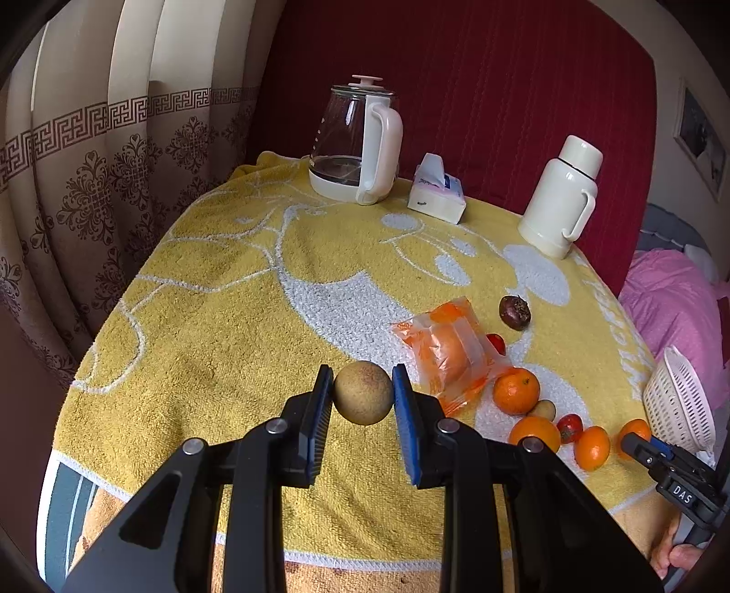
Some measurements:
> depth from camera for the point at [534, 172]
A. 82.7 cm
B. 147.8 cm
A.
> What's the camera's distance to the round brown fruit at [363, 398]?
A. 10.9 cm
B. 21.4 cm
A.
> Camera-to-yellow towel at [228, 283] range?
A. 36.3 cm
B. 24.7 cm
B.
> Work out how far the point at [194, 229] is from the camera's viewpoint.
A. 28.7 cm
B. 42.4 cm
A.
> depth of the point at [439, 210]
A. 43.9 cm
B. 9.3 cm
C. 4.3 cm
D. 20.2 cm
A.
> How far back from the lens is the point at [528, 504]?
A. 1.2 cm
B. 2.9 cm
C. 4.5 cm
D. 1.8 cm
C.
> The point at [339, 476] or the point at [268, 455]: which one is nearer the camera?
A. the point at [268, 455]
B. the point at [339, 476]
A.
